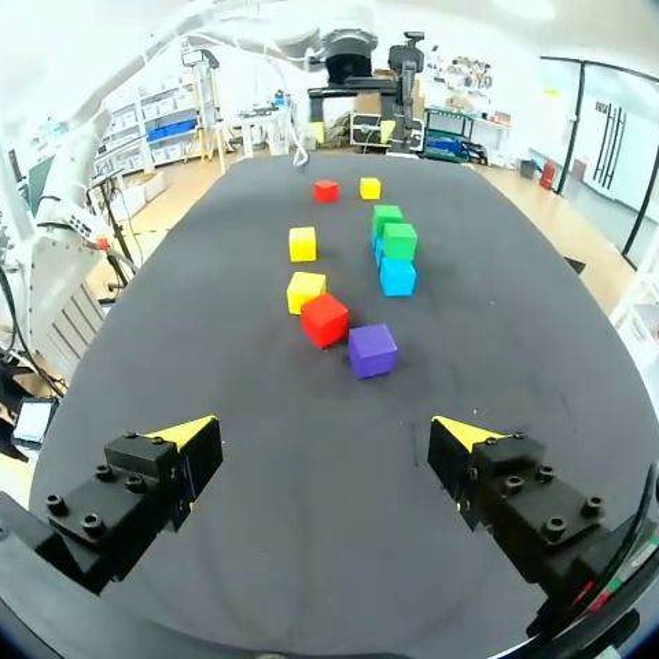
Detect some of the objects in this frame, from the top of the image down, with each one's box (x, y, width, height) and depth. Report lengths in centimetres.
1. blue storage bin: [165, 119, 31, 17], 322.1 cm
2. yellow cube: [360, 177, 22, 23], 47.0 cm
3. red cube: [314, 180, 26, 23], 45.4 cm
4. green cube: [372, 205, 32, 38], 31.1 cm
5. green cube: [383, 222, 34, 39], 27.9 cm
6. yellow cube: [288, 227, 29, 35], 32.5 cm
7. blue cube: [380, 257, 37, 40], 28.7 cm
8. yellow cube: [287, 272, 40, 42], 26.4 cm
9. red cube: [301, 294, 48, 55], 23.5 cm
10. purple cube: [347, 324, 51, 55], 21.5 cm

